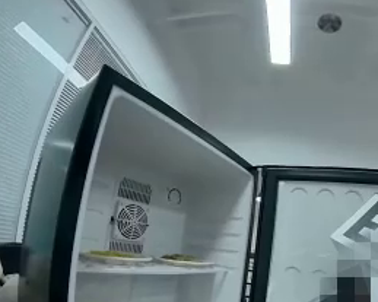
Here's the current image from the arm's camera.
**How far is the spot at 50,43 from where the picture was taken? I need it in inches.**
51.4

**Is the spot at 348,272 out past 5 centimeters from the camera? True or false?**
True.

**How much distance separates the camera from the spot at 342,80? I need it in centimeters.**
282.2

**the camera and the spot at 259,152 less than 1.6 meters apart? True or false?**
False.

